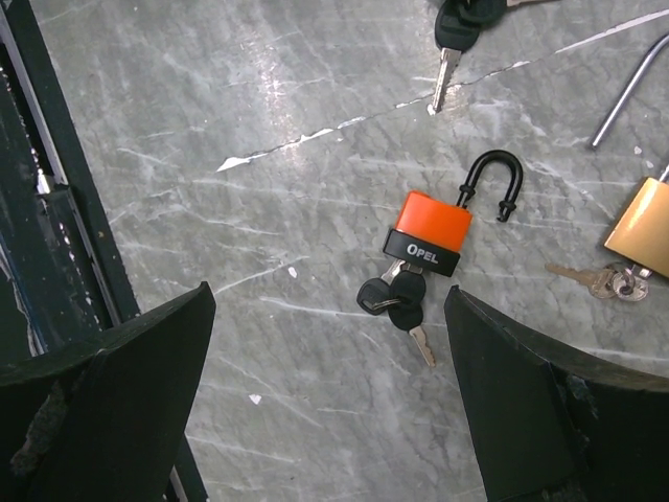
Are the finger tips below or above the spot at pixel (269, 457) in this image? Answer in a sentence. In the image, the finger tips are above the spot at pixel (269, 457).
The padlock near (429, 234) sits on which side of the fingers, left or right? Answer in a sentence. Relative to the gripper, the padlock near (429, 234) is on the right.
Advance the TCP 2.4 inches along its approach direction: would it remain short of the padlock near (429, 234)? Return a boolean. True
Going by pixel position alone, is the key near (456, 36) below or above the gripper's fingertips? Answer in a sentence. In the image, the key near (456, 36) is above the gripper's fingertips.
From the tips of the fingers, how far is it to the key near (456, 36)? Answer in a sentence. Distance from the claw tips to the key near (456, 36) is estimated at 18.5 centimetres.
